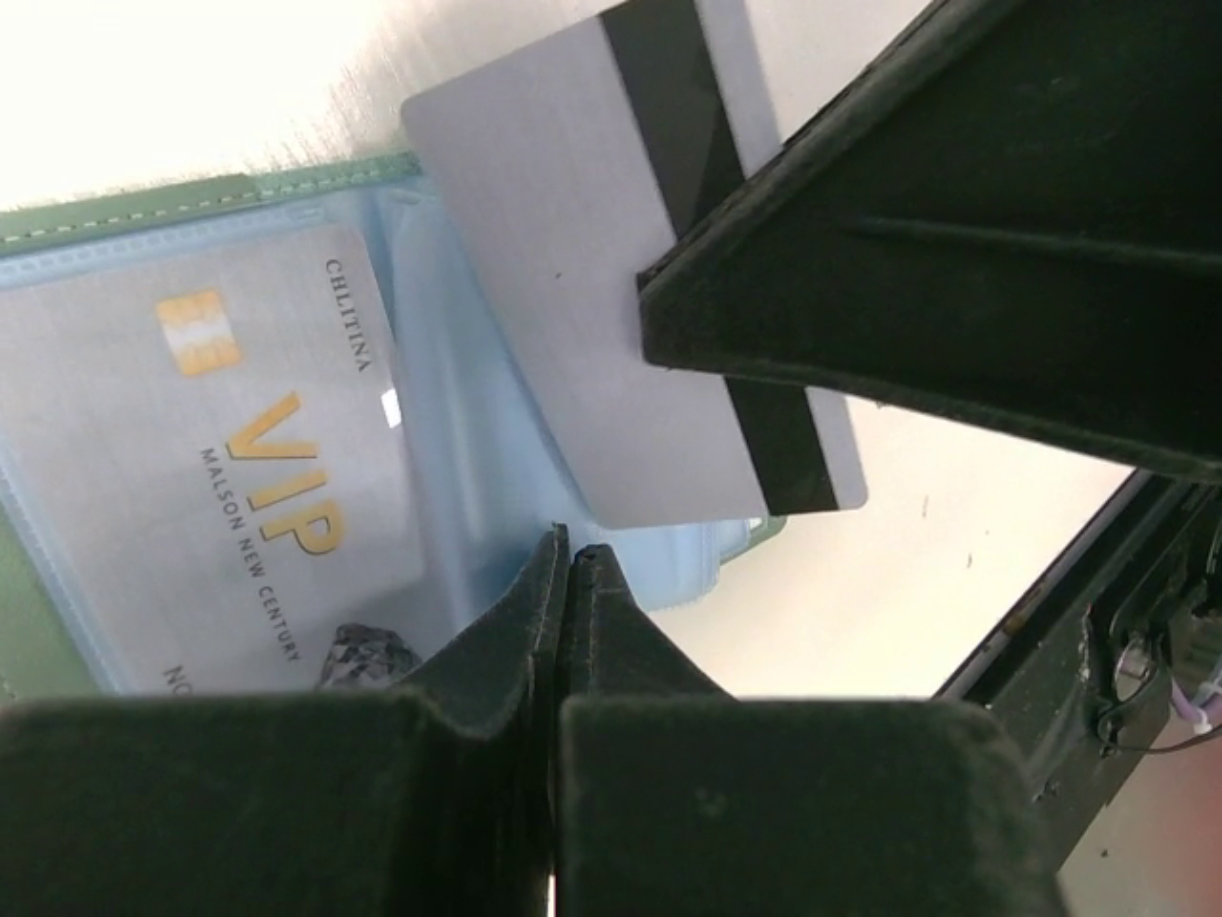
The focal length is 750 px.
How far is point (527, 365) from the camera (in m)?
0.13
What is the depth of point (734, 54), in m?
0.09
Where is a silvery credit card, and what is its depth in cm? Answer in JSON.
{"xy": [205, 453], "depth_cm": 11.6}
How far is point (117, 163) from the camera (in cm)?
10.7
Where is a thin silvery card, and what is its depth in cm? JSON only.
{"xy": [575, 153], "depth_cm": 10.5}
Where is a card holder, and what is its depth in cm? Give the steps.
Pixel: (482, 478)
Edge pixels: (317, 170), (376, 633)
Span in the image = sqrt((376 - 317)^2 + (633 - 170)^2) = 467 px
Actual span: about 7.9 cm
Distance = focal length * actual span / span in the image = 750 * 7.9 / 467 = 12.7 cm
